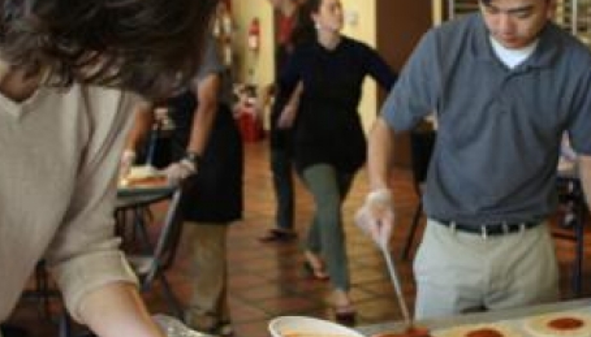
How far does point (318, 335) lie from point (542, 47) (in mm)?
940

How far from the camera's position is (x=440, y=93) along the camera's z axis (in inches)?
101

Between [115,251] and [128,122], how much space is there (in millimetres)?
177

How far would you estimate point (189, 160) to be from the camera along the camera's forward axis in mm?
4274

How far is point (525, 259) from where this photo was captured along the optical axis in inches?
98.9

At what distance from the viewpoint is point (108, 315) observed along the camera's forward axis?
1442mm

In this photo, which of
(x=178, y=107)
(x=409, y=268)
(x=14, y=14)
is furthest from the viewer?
(x=409, y=268)

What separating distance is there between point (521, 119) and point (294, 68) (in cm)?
294

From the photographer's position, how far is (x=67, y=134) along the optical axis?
1375 mm

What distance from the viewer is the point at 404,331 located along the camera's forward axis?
7.05 ft

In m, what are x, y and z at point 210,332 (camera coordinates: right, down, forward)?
(-0.35, 0.69, 4.57)

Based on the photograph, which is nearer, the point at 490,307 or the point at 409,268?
the point at 490,307

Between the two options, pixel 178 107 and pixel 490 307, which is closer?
pixel 490 307

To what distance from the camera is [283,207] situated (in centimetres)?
675

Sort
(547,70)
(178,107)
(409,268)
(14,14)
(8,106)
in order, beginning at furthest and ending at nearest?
(409,268)
(178,107)
(547,70)
(8,106)
(14,14)

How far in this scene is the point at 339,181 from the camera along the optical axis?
5200 mm

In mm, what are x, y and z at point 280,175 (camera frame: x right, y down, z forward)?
(-87, 40, 6541)

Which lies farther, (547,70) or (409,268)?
(409,268)

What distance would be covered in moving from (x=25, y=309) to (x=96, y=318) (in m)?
4.09

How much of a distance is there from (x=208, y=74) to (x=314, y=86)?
3.05ft

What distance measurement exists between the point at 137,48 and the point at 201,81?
3311mm

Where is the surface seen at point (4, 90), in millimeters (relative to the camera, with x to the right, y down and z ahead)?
(-336, -91, 1296)

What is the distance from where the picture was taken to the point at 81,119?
4.57 ft
